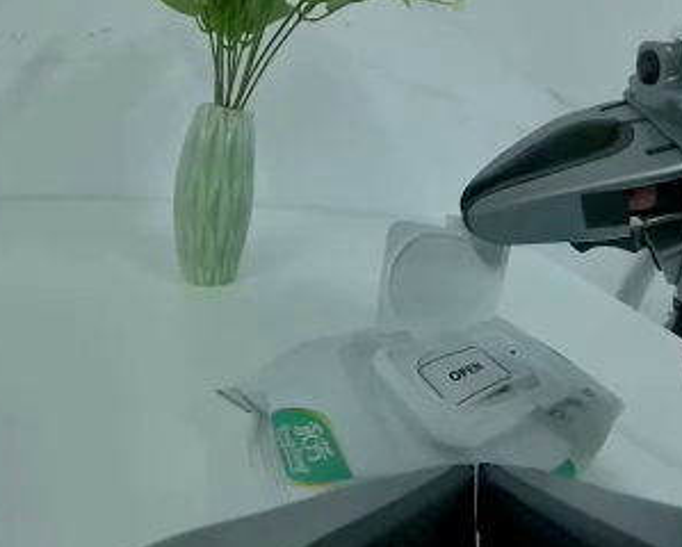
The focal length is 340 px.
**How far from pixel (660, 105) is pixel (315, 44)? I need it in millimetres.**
433

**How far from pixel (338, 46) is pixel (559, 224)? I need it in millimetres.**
431

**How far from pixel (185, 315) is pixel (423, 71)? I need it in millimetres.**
474

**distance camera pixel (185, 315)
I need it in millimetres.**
258

